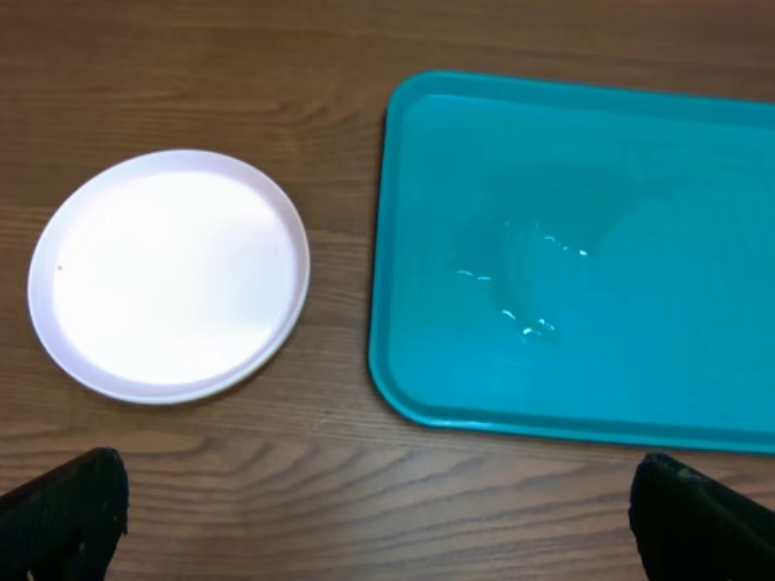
**Is the turquoise tray located at (633, 255) left or right of the gripper, and by how much, in cm?**
Right: 19.8 cm

**How much approach distance remains between the fingertips and the turquoise tray located at (633, 255), in cm?**
30.9 cm

